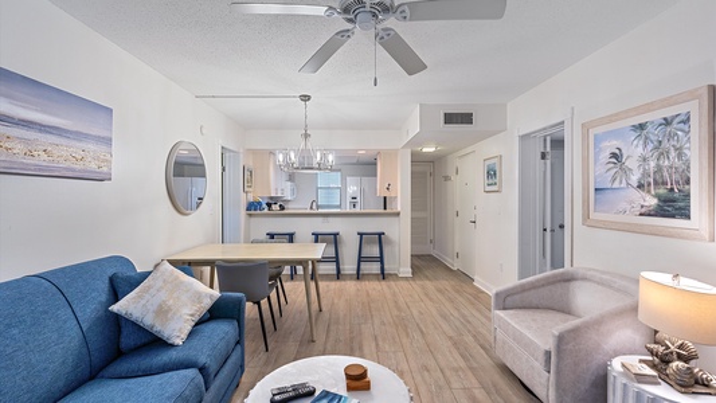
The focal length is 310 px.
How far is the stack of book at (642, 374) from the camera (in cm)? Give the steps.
Edge pixels: (621, 362), (659, 383)
Actual size ≈ 20.7 cm
Size in pixels = √((659 − 621)² + (383 − 362)²) = 43 px
Distance = focal length × actual size / size in pixels = 310 × 20.7 / 43 = 149.2 cm
